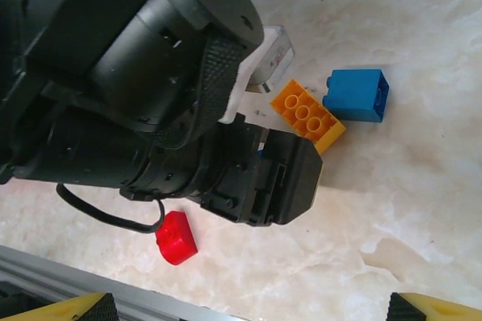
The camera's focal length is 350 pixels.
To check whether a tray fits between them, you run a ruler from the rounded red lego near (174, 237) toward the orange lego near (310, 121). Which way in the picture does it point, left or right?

right

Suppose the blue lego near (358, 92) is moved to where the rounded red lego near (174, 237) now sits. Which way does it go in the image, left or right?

left

